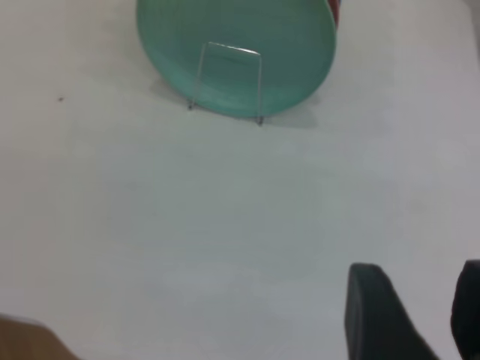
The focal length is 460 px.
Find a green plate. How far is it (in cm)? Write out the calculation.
Pixel: (292, 34)
Endpoints: (150, 58), (332, 58)
Span in the image = 332 - 150 = 182 px
Physical span ≈ 20.6 cm
Distance = focal length * physical span / span in the image = 460 * 20.6 / 182 = 52.1 cm
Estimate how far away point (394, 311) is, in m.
0.099
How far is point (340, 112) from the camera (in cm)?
55.9
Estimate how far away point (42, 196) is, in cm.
46.8
